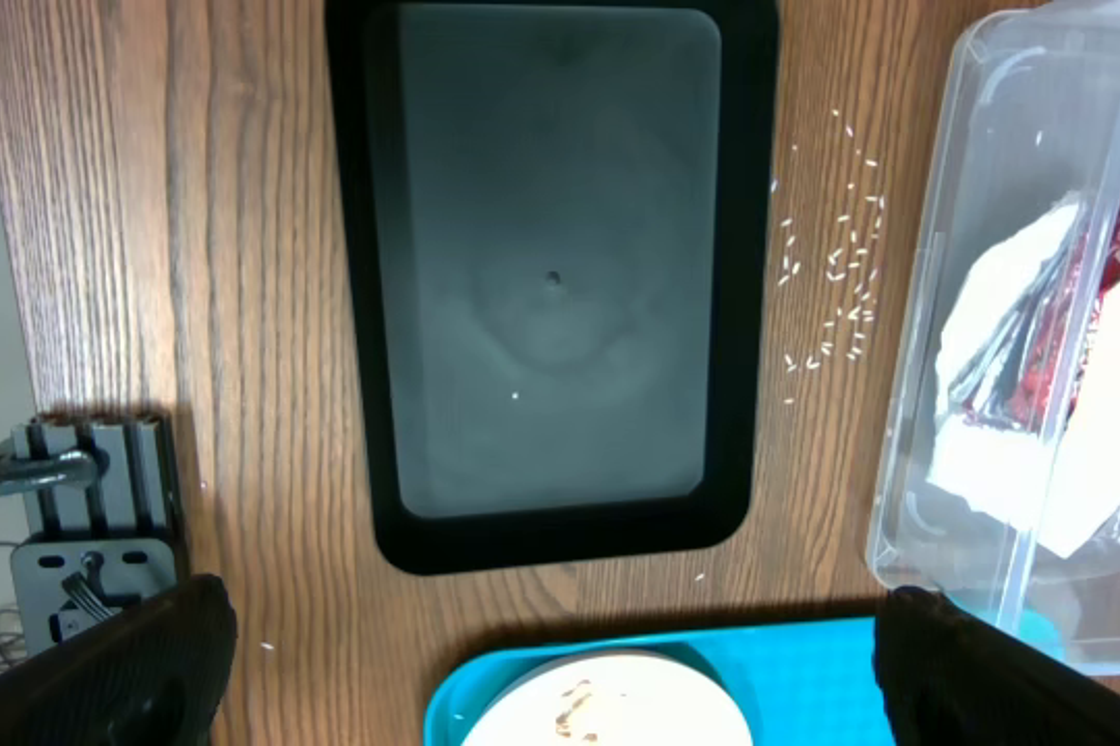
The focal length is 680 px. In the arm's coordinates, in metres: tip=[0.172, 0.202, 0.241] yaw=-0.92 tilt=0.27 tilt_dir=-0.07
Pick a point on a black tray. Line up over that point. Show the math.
Black tray: pixel (552, 125)
Where the gripper would land: (466, 316)
Error right in the picture ≈ 0.041 m
Error up in the picture ≈ 0.091 m
Picture right, in the arm's axes = (cos(yaw), sin(yaw)) = (cos(-0.92), sin(-0.92)) = (0.606, -0.796)
Picture up, in the arm's axes = (-sin(yaw), cos(yaw)) = (0.796, 0.606)
Move = error right × picture right + error up × picture up = 0.041 × (0.606, -0.796) + 0.091 × (0.796, 0.606) = (0.097, 0.023) m
Target = tip + move = (0.172, 0.202) + (0.097, 0.023) = (0.269, 0.225) m
Length of the move = √(0.097² + 0.023²) = 0.100 m
Already lined up (within 0.02 m)? 0.100 ≥ 0.02, so no
